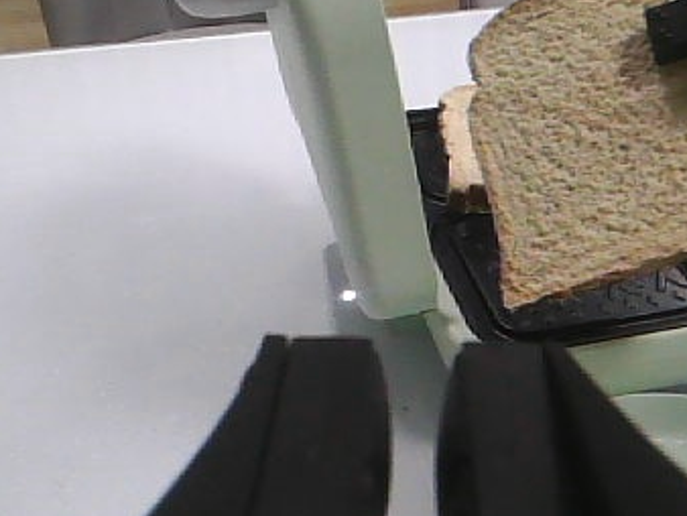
> need distance the spot at [669, 423] to the spot at [574, 59]
Use cm. Return JSON.
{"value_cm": 16.9}
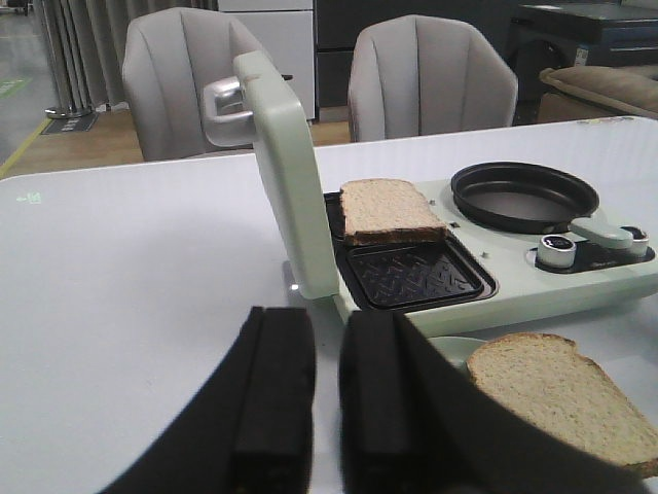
> need distance the spot at [387, 321] to the spot at [467, 205]
Use cm. Return JSON.
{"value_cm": 48.8}
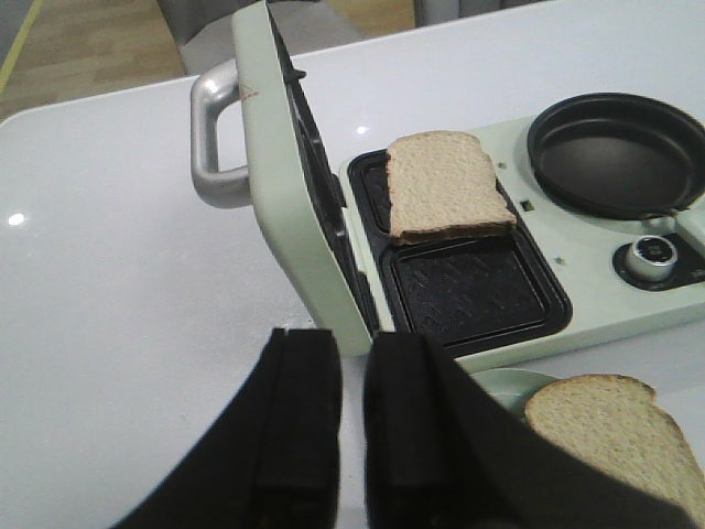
> need distance the spot at [44, 141] to the spot at [313, 360]
Use cm. Return JSON.
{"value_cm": 77.6}
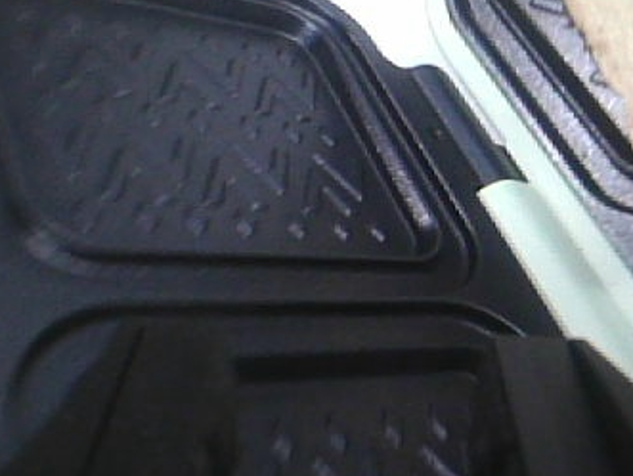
> need distance the spot at [25, 211] to the spot at [586, 299]
Use cm. Return JSON.
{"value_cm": 14.2}
